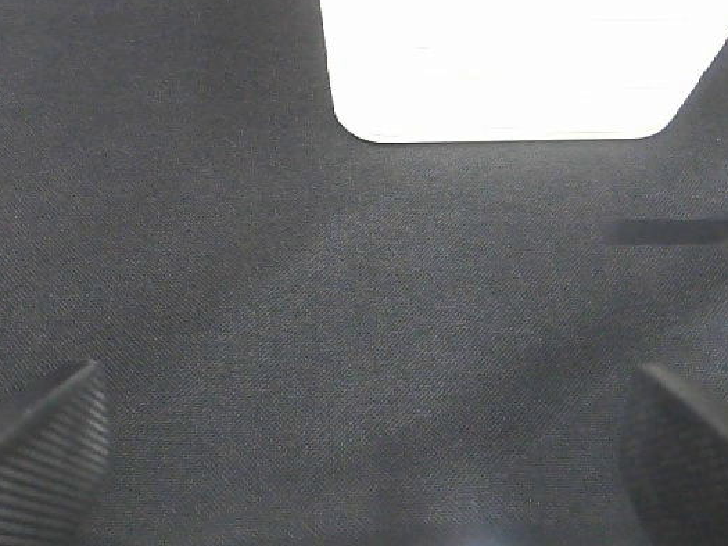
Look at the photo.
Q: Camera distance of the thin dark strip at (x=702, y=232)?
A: about 0.39 meters
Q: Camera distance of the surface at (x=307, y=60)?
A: about 0.46 meters
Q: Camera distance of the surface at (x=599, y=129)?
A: about 0.41 meters
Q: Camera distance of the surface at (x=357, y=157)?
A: about 0.42 meters
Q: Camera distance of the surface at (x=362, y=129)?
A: about 0.41 meters
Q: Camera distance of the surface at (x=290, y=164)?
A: about 0.42 meters
